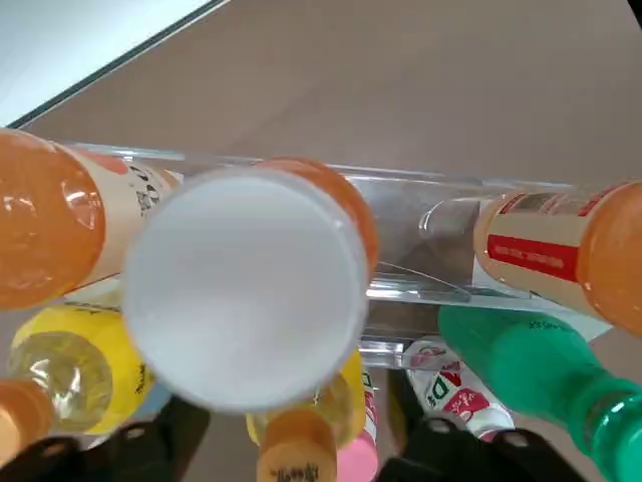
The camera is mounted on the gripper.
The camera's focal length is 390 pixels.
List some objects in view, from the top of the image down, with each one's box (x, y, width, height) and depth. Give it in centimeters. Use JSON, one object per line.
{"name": "orange bottle", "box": [0, 130, 178, 178], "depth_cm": 13.3}
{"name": "clear plastic shelf rack", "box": [78, 144, 499, 225], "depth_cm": 24.6}
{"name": "orange bottle", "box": [256, 158, 122, 116], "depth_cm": 15.7}
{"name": "orange bottle", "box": [474, 182, 168, 153], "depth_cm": 15.4}
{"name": "yellow labeled bottle", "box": [0, 304, 153, 161], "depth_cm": 16.4}
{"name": "green bottle", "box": [438, 306, 204, 176], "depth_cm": 21.7}
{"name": "white red bottle", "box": [404, 337, 111, 104], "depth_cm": 32.5}
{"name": "yellow labeled bottle", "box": [247, 350, 118, 132], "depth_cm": 12.6}
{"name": "pink bottle", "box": [337, 368, 41, 114], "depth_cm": 25.2}
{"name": "orange bottle", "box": [0, 380, 54, 87], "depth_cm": 14.0}
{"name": "orange bottle", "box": [257, 410, 80, 72], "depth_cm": 12.3}

